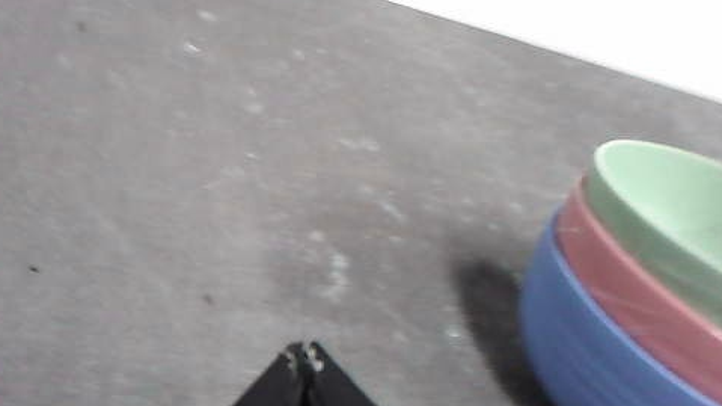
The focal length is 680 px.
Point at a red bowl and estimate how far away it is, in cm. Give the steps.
Position in the image: (719, 366)
Endpoints: (639, 345), (682, 299)
Size in pixels = √((682 - 639)² + (345 - 299)²) = 63 px
Real size ≈ 2.2 cm
Distance = focal length × real size / size in pixels = 680 × 2.2 / 63 = 23.7 cm
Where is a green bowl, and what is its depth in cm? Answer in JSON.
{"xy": [695, 218], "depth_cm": 35.0}
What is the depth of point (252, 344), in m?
0.297
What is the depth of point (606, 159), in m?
0.307
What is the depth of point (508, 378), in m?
0.340
